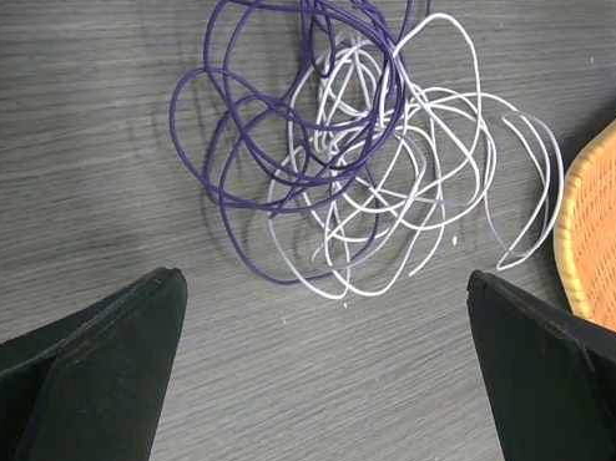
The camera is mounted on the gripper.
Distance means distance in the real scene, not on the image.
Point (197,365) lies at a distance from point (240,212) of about 0.071 metres.
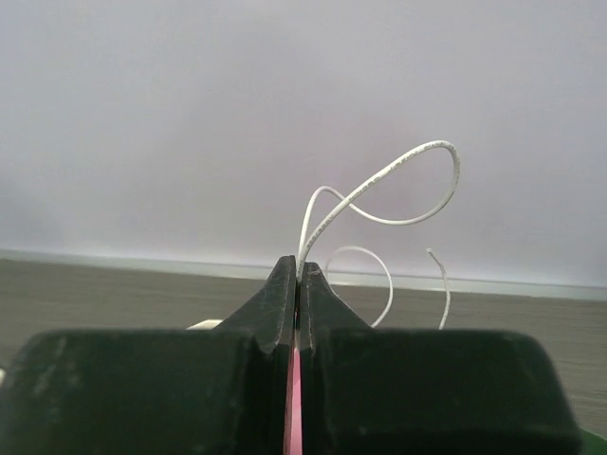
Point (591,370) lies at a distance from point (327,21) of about 0.526 metres.
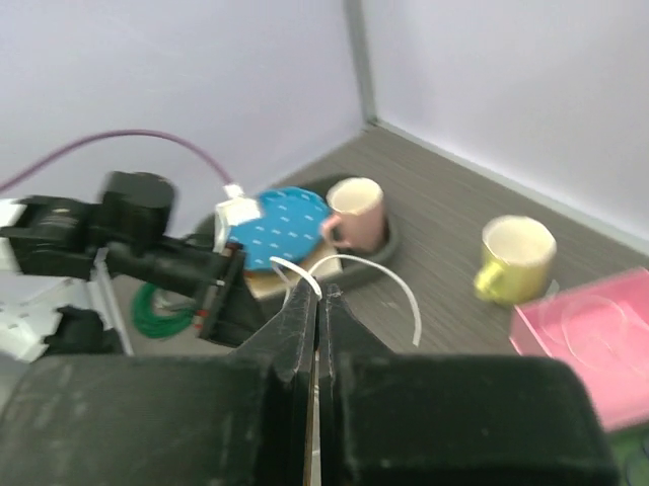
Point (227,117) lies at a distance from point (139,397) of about 0.866 metres.
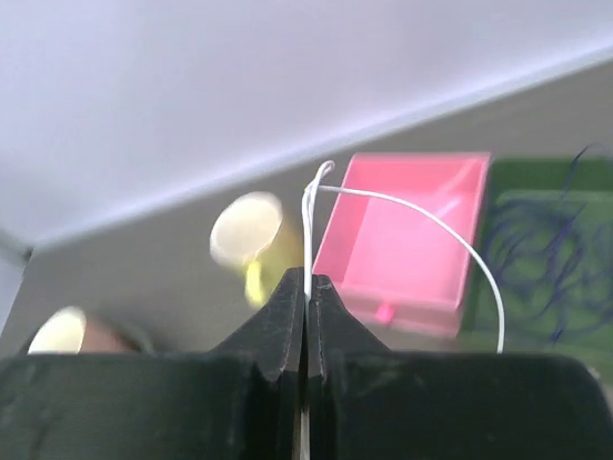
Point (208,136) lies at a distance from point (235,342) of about 0.594 metres.
